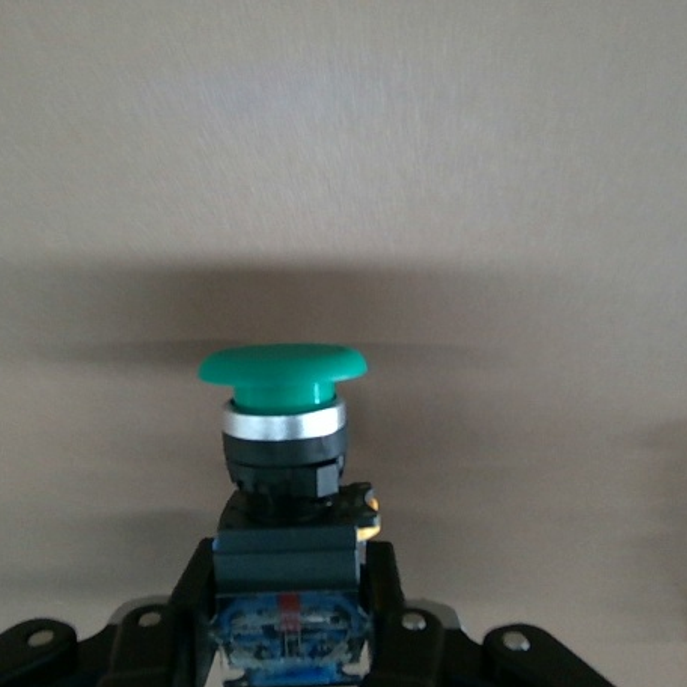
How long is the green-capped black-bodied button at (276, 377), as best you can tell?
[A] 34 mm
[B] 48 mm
[A]
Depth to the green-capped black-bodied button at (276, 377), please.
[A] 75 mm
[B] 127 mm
[B]
